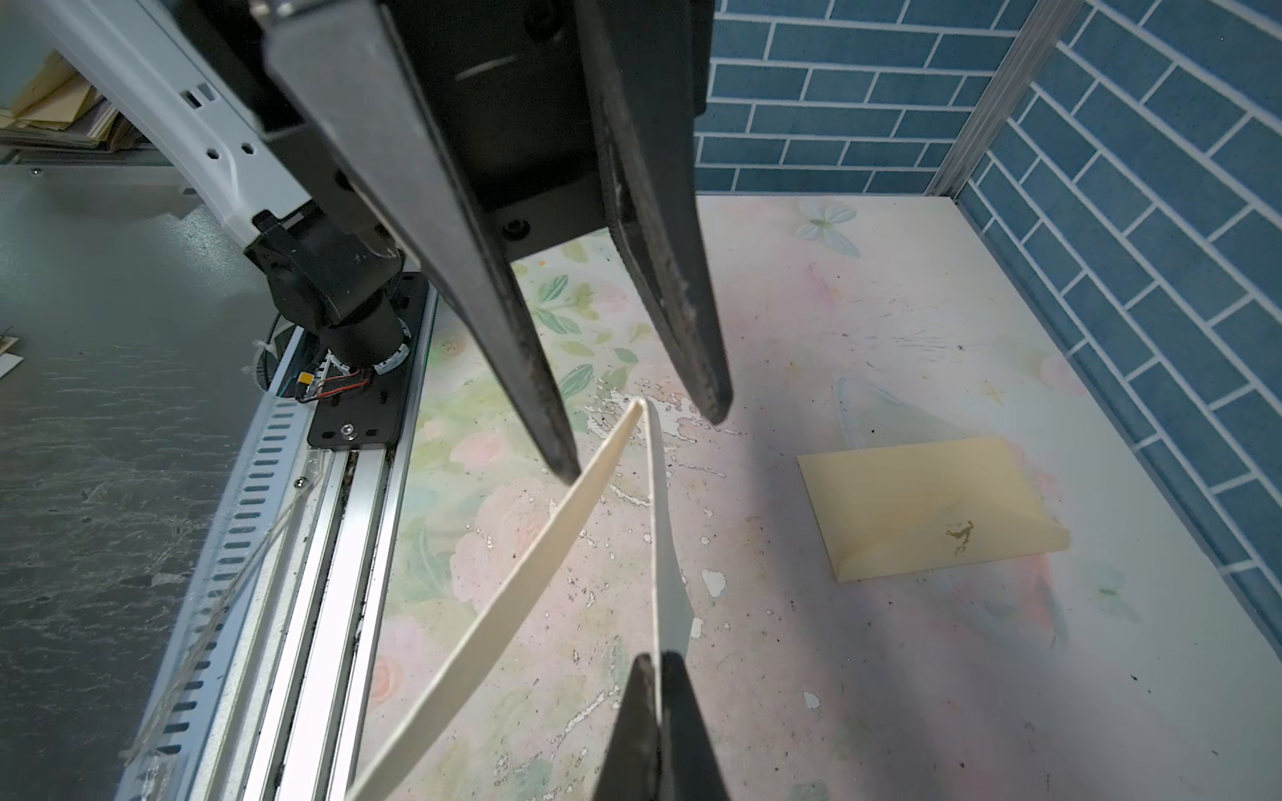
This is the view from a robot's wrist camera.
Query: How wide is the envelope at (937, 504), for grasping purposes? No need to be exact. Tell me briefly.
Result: It's about 11 centimetres across.
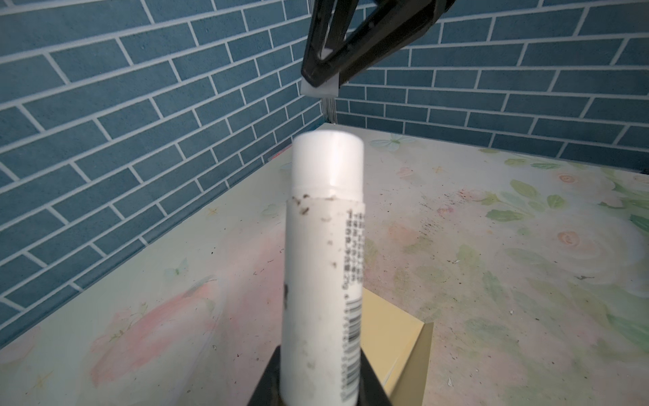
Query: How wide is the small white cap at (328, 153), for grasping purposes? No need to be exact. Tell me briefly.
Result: It's about 2 centimetres across.
